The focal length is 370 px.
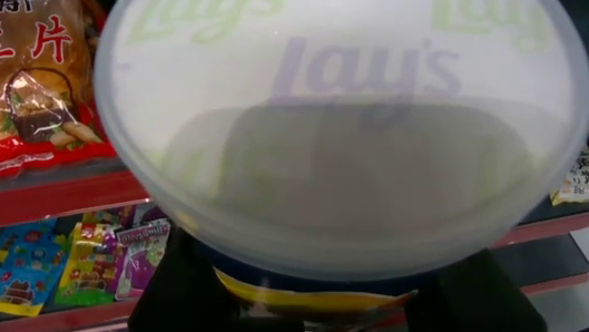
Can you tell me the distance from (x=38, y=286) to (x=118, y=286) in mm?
165

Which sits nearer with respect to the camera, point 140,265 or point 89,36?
point 89,36

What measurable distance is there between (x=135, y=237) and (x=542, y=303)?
1.16 meters

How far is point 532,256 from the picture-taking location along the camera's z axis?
1130 mm

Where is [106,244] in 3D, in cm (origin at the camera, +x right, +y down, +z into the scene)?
(-38.3, 16.0, 73.2)

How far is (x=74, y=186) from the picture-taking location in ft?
1.17

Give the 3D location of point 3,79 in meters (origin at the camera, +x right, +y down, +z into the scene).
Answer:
(-0.283, -0.084, 0.345)

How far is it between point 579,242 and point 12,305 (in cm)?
154.3

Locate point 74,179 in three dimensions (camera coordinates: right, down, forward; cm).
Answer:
(-21.8, 1.4, 35.4)

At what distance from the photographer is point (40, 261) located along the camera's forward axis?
0.72 m

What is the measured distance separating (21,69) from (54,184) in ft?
0.38

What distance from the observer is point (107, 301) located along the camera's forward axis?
2.220ft

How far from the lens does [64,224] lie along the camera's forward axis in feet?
2.51

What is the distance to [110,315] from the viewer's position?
67.5cm

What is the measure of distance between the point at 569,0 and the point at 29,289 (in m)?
1.03

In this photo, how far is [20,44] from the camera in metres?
0.35

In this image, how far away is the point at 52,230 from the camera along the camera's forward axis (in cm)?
76.1

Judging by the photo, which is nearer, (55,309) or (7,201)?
(7,201)

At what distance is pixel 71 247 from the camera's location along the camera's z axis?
2.399ft

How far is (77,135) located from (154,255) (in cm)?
40.9
